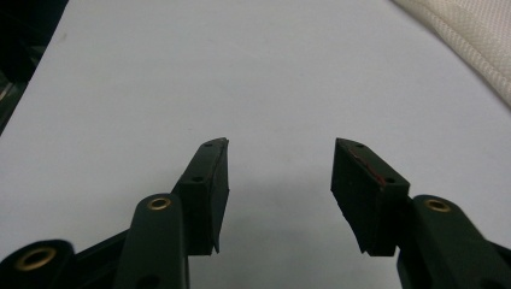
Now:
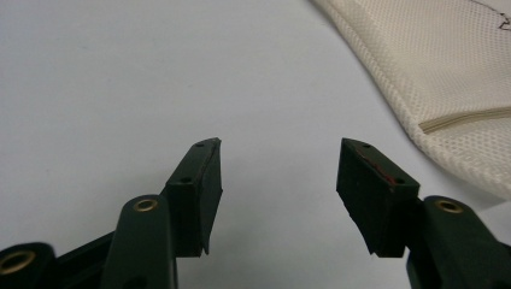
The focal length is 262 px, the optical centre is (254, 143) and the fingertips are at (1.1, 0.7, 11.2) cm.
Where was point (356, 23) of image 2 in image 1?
[461, 27]
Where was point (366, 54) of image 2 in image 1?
[476, 55]
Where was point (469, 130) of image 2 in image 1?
out of view
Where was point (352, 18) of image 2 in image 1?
[457, 22]
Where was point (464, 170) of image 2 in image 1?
out of view
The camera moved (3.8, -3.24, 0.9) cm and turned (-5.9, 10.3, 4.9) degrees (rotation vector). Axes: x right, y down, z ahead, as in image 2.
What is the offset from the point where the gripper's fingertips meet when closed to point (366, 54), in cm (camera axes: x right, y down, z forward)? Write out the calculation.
Same point in image 1: (476, 55)
Lens distortion: small
With the camera's turn undone = (476, 55) rotated by (5.9, -10.3, -4.9) degrees = (404, 21)
Parallax in x = 404 - 366 = 38 px
Pixels from centre = 404 - 254 = 150 px
Depth = (focal length * move right - pixels from centre * move ahead) / parallax = (262 * 3.8 - 150 * 0.9) / 38 = (995.6 - 135) / 38 = 860.6 / 38 = 22.6 cm
Right of the camera: about 9.9 cm
Down from the camera: about -7.8 cm
From the fingertips = (right, down, depth) - fingertips = (9.9, -7.8, 22.6) - (1.1, 0.7, 11.2) = (8.8, -8.5, 11.4) cm
If I closed now, would that point be between the fingertips? no
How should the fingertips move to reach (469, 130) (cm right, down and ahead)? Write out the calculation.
Same point in image 1: out of view, so can't triangulate
Estimated depth: about 18.6 cm
Right of the camera: about 15.5 cm
Down from the camera: about -1.0 cm
From the fingertips = (right, down, depth) - fingertips = (15.5, -1.0, 18.6) - (1.1, 0.7, 11.2) = (14.4, -1.7, 7.4) cm
If I closed now, would that point be between the fingertips? no
